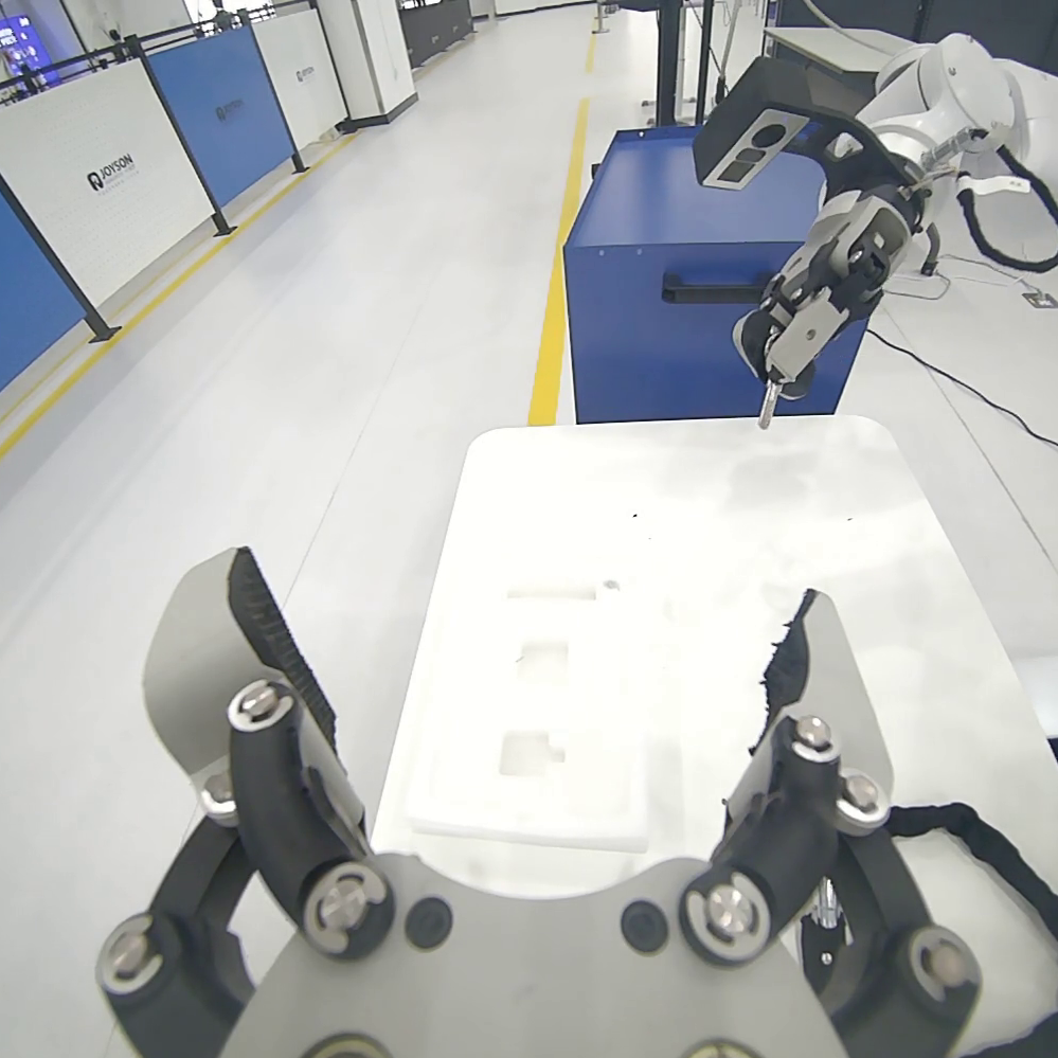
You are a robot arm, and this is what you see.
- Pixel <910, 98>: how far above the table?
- about 40.0 centimeters
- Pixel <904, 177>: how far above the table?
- about 37.0 centimeters
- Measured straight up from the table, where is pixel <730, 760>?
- about 0.0 centimeters
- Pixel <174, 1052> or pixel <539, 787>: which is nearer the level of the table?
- pixel <539, 787>
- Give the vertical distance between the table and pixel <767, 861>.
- about 38.5 centimeters
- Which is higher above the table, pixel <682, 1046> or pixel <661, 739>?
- pixel <682, 1046>
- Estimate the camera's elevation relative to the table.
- about 46.9 centimeters
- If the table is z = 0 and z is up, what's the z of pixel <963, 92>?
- about 40.7 centimeters
